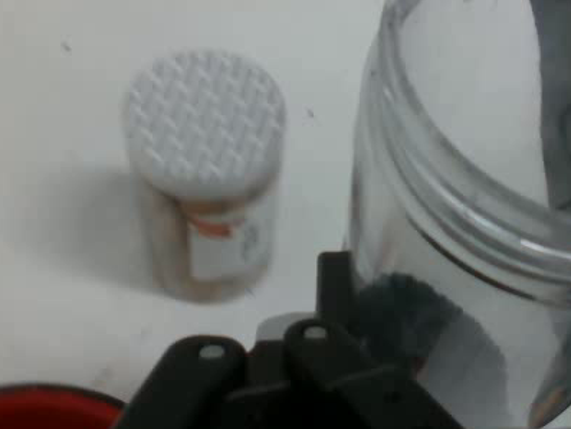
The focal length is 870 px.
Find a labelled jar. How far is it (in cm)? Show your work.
Position in the image: (203, 115)
Endpoints: (137, 175), (276, 175)
Size in pixels = 276 - 137 = 139 px
Physical size ~ 5.5 cm
Depth = focal length * physical size / size in pixels = 870 * 5.5 / 139 = 34.4 cm
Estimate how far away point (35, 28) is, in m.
0.506
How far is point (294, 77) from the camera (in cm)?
50.6
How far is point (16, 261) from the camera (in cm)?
43.1
